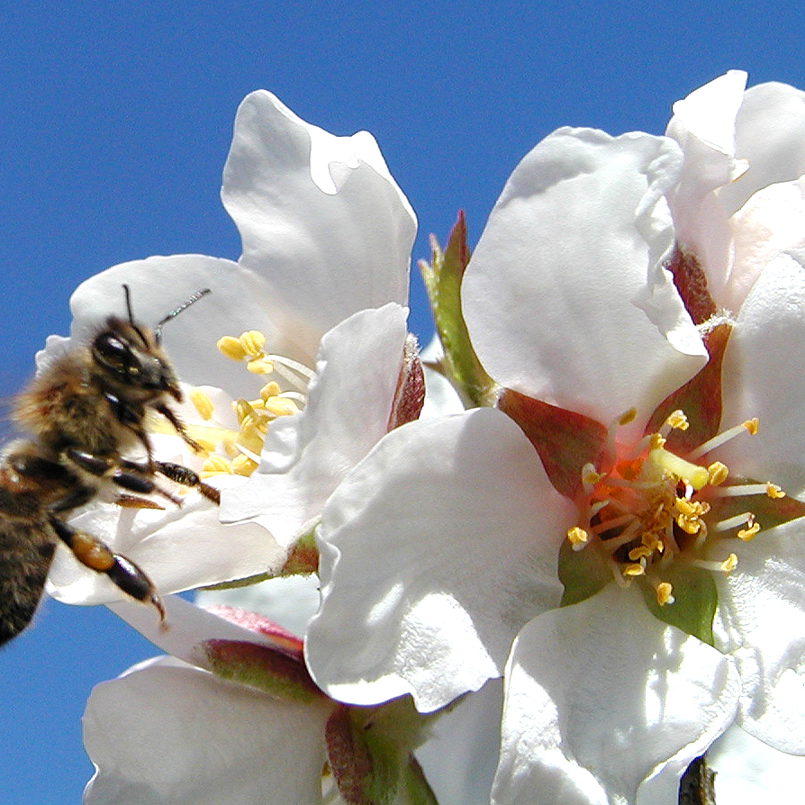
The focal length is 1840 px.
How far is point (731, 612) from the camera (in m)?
0.06
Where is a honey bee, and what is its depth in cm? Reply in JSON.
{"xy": [71, 474], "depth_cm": 7.0}
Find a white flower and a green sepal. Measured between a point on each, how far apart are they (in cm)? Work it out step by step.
White flower: pixel (286, 329), depth: about 7.4 cm
Green sepal: pixel (452, 318), depth: about 6.6 cm
Difference in the image plane: about 0.6 cm
Depth difference = 7.4 - 6.6 = 0.8 cm
Total distance = sqrt(difference in the image plane^2 + depth difference^2) = sqrt(0.6^2 + 0.8^2) = 1.0 cm
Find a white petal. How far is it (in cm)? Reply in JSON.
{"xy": [433, 559], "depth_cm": 6.0}
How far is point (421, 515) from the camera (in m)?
0.06
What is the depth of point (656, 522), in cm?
6.5
